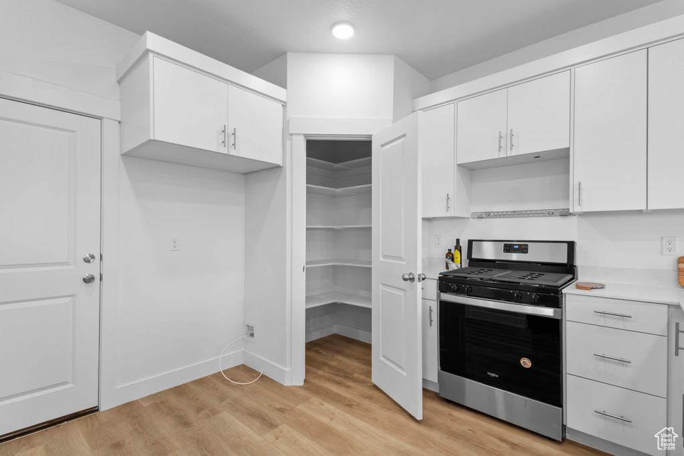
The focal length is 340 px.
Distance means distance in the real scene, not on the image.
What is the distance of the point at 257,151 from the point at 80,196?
1.22m

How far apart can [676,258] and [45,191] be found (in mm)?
4013

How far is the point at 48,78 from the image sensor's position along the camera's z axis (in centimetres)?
215

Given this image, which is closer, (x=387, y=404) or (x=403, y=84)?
(x=387, y=404)

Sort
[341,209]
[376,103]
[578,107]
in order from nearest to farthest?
[578,107] < [376,103] < [341,209]

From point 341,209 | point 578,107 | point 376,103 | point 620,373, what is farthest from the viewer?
point 341,209

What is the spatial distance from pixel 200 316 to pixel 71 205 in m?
1.25

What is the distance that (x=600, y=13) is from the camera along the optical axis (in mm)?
2348

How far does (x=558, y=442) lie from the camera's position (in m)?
2.01

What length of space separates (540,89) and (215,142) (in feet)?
7.57

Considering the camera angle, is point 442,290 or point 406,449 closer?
point 406,449

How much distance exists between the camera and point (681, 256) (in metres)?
2.07

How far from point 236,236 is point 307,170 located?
1212 mm

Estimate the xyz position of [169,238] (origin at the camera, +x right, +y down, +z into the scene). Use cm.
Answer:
(-138, 8, 270)

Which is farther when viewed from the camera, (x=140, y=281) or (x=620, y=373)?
(x=140, y=281)

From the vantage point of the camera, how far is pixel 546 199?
260cm

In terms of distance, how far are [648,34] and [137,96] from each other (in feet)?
10.3

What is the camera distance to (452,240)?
121 inches

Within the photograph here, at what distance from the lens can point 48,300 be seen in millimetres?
2174

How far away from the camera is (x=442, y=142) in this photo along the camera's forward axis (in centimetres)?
286

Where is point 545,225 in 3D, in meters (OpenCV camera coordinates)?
(1.57, -0.02, 2.61)

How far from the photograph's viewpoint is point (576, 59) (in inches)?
87.4

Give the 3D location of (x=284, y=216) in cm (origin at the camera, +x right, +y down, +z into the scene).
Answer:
(-47, -9, 278)
